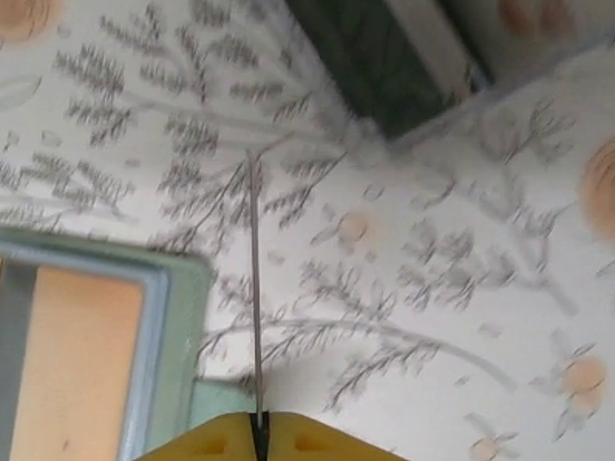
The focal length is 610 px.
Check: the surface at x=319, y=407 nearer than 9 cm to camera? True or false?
False
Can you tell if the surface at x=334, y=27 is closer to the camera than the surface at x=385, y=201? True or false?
True
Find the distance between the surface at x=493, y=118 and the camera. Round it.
Approx. 21 cm
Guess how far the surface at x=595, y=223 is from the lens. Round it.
Approx. 21 cm
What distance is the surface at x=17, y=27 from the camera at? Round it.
Approx. 20 cm
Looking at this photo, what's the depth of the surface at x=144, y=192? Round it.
Approx. 20 cm
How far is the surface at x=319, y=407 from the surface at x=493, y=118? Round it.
Approx. 11 cm
